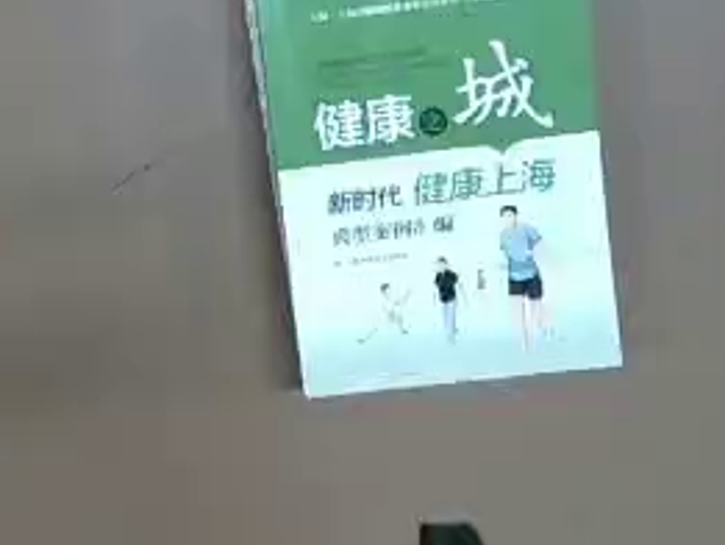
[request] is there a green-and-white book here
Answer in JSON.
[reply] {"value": true}
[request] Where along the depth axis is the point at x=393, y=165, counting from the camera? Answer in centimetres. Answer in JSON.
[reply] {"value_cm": 58.6}
